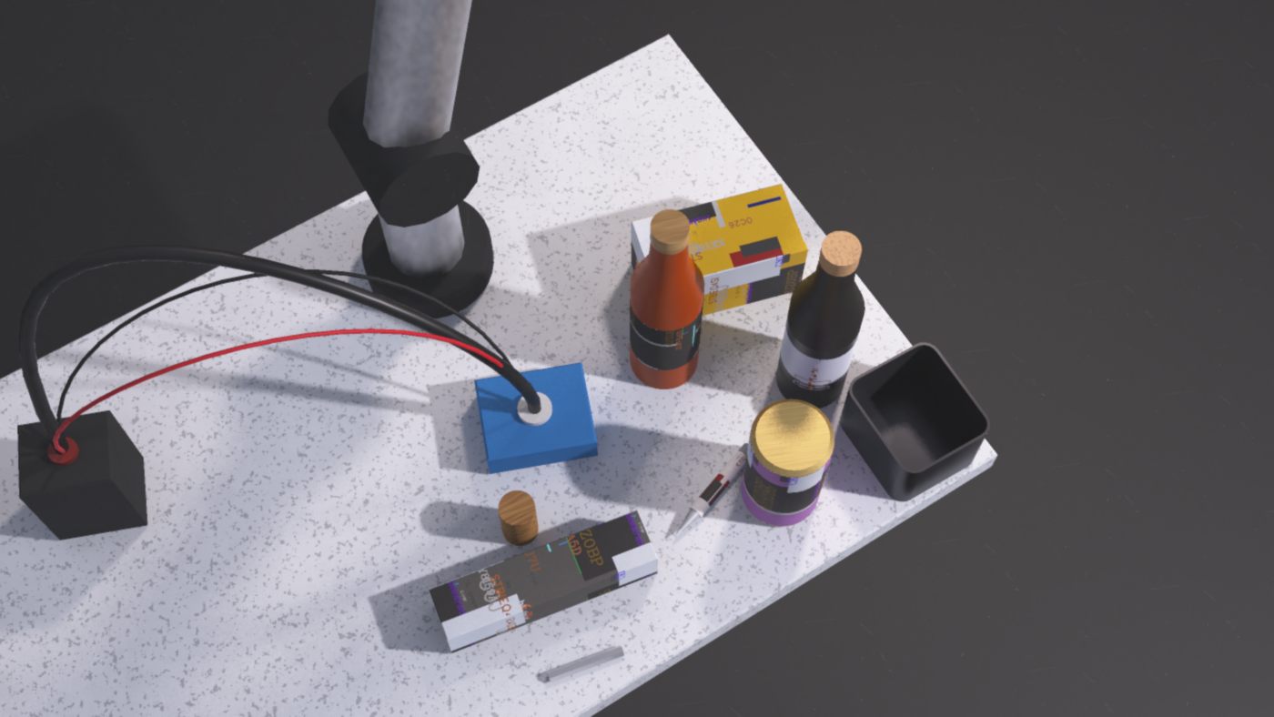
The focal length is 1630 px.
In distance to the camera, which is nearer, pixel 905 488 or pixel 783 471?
pixel 783 471

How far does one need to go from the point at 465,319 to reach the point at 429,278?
0.461ft

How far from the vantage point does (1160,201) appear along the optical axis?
2.317m

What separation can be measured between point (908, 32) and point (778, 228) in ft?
3.757

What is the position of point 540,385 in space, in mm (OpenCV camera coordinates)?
(-82, 23, 1381)

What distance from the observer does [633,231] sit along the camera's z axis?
55.27 inches

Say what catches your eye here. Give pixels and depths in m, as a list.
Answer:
- bin [913, 421]: 1.402 m

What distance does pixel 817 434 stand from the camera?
4.158ft

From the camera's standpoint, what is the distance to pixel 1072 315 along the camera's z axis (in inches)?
88.11

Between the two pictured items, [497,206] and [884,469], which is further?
[497,206]

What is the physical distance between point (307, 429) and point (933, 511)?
0.989 meters

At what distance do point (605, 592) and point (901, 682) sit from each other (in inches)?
31.36

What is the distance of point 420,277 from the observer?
142.1 cm

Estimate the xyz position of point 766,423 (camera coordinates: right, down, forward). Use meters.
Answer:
(0.101, 0.051, 1.271)

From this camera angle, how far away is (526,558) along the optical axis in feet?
4.293

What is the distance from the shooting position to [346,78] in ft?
7.878

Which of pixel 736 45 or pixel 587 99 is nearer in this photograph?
pixel 587 99

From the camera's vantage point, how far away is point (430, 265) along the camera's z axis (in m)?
1.403
